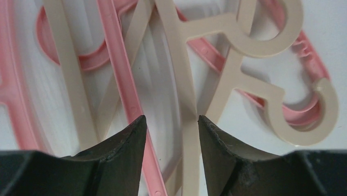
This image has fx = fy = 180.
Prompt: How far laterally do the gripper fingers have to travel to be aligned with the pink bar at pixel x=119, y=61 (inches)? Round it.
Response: 2 inches left.

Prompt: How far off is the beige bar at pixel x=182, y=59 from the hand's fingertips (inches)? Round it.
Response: 2 inches.

